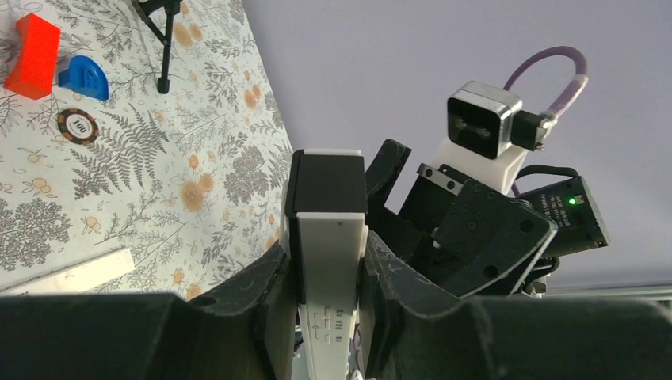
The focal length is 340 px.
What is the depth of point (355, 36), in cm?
73.3
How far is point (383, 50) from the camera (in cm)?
72.8
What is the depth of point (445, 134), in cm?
76.1
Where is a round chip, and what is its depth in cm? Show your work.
Location: (78, 127)
Endpoints: (63, 135), (91, 116)
Apparent size = sqrt((91 - 63)^2 + (135 - 116)^2) = 34 px
Real size: about 3.6 cm
Depth = focal length * real size / apparent size = 340 * 3.6 / 34 = 36.0 cm
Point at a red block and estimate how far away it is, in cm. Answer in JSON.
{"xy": [28, 82], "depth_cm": 31.1}
